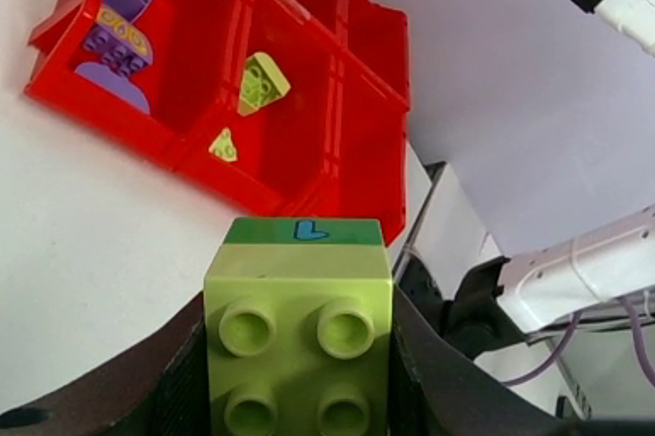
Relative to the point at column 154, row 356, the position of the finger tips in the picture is higher.
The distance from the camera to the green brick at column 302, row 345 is 10.9 centimeters.
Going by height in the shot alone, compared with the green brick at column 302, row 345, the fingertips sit higher.
